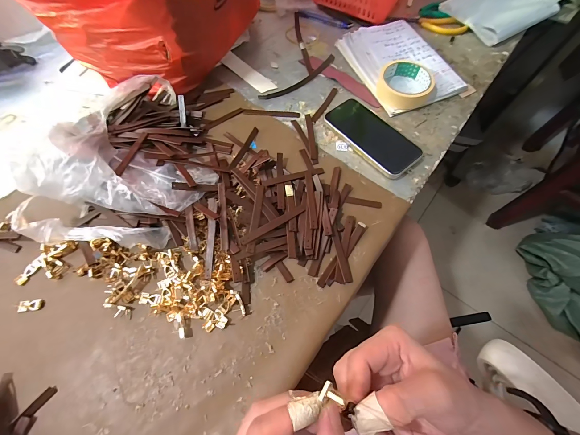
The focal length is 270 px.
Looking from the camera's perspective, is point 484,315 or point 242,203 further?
point 484,315

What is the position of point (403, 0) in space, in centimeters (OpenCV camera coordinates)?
(26.2, -50.0, 62.2)

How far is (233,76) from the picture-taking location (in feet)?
1.652

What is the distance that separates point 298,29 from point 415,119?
0.322 metres

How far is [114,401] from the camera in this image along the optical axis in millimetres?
281

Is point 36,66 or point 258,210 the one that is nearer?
point 258,210

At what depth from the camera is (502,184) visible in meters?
1.206

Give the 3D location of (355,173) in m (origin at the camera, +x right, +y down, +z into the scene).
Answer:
(0.099, -0.066, 0.407)

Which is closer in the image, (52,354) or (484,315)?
(52,354)

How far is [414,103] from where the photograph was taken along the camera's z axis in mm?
455

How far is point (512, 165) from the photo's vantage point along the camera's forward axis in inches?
52.51

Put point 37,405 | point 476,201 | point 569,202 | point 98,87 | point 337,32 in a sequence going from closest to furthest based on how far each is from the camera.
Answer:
1. point 37,405
2. point 98,87
3. point 337,32
4. point 569,202
5. point 476,201

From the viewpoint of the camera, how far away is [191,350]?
0.304m

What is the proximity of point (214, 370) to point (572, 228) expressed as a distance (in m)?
1.376

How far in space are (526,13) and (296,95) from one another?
0.496 metres

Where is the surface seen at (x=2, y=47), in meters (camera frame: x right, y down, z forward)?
(-0.523, -0.310, 0.491)

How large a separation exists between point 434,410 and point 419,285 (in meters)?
0.357

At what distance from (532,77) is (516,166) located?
445 millimetres

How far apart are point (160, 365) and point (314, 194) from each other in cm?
27.5

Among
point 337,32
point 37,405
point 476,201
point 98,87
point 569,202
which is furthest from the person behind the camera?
point 476,201

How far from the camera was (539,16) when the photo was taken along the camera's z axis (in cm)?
55.3

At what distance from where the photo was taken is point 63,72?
0.503 m

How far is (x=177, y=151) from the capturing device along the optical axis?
39.2 cm
